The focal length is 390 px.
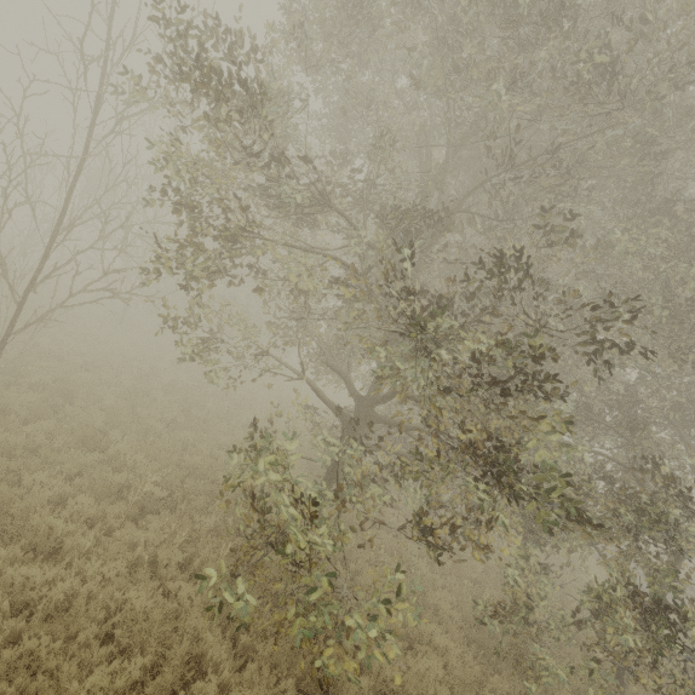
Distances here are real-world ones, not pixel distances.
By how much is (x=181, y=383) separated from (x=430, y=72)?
1523 cm

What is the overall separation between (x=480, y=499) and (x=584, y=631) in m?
9.28

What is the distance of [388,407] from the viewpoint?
15.4 m

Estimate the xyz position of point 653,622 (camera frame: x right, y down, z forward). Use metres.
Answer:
(4.51, 4.06, 5.80)

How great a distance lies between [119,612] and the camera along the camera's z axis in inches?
246

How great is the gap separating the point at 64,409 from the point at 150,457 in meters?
3.29

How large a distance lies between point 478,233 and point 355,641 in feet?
29.2

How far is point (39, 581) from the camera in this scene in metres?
5.58

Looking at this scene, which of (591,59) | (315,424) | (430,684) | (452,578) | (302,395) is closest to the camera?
(591,59)

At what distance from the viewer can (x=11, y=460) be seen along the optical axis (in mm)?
7686

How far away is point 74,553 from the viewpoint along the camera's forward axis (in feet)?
21.8

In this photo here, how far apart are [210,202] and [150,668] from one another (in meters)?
7.61

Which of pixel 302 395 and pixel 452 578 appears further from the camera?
pixel 302 395

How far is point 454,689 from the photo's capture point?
23.4ft

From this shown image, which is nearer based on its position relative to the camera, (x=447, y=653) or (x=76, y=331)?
(x=447, y=653)

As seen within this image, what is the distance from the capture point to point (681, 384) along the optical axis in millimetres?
9007

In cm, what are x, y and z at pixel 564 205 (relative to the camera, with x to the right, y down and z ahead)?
(494, -324, 872)

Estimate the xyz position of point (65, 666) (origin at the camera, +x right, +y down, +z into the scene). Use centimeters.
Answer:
(-347, 392, 487)

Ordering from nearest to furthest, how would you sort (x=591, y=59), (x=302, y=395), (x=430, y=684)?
1. (x=591, y=59)
2. (x=430, y=684)
3. (x=302, y=395)

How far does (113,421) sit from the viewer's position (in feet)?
36.3

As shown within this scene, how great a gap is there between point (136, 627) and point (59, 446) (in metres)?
5.63

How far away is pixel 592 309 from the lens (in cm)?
489

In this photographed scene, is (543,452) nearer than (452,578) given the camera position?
Yes
